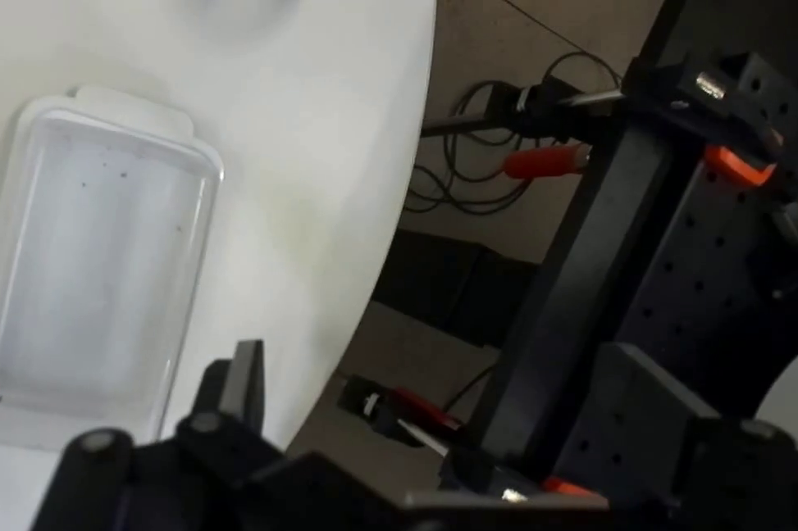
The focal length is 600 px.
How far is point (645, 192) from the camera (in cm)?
31.9
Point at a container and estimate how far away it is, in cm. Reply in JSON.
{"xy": [113, 174], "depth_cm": 31.7}
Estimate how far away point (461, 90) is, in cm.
136.1
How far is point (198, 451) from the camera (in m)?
0.109
